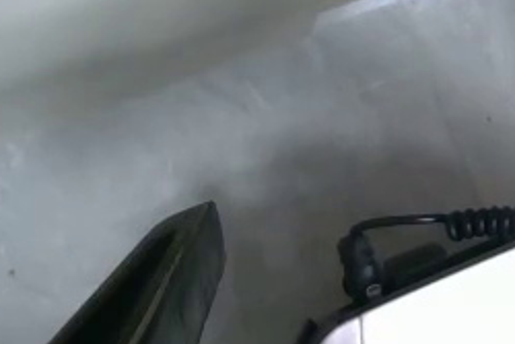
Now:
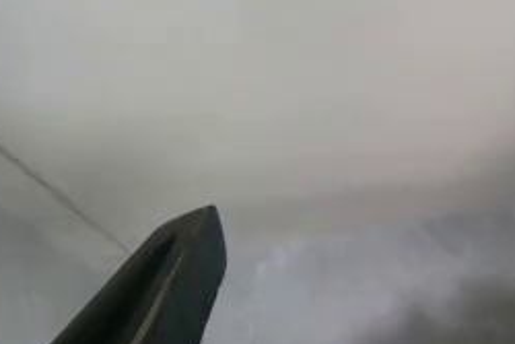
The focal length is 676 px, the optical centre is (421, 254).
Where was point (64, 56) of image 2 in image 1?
out of view
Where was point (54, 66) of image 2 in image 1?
out of view
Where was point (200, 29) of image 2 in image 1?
out of view
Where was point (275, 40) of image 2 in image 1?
out of view
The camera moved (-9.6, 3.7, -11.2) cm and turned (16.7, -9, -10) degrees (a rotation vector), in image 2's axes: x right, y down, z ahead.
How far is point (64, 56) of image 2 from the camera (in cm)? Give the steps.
Same point in image 1: out of view, so can't triangulate
Depth by eye ≈ 28.2 cm
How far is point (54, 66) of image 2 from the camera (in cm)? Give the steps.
Same point in image 1: out of view, so can't triangulate
Depth by eye ≈ 28.9 cm
